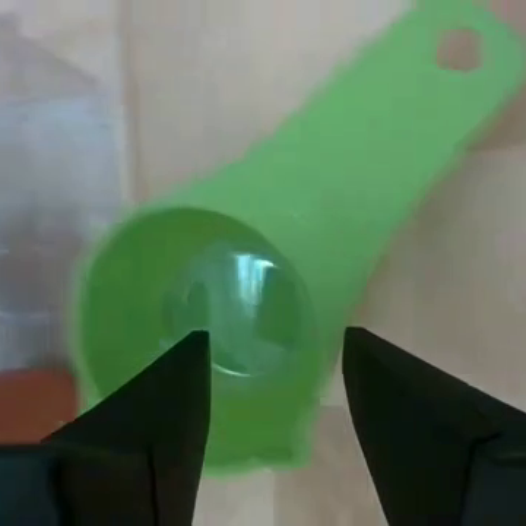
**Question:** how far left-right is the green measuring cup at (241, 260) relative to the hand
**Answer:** left: 0.7 centimeters

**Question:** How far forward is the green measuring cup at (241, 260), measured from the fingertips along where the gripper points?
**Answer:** 2.6 centimeters

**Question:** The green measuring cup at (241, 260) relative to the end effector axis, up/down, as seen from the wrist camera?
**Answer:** up: 1.3 centimeters

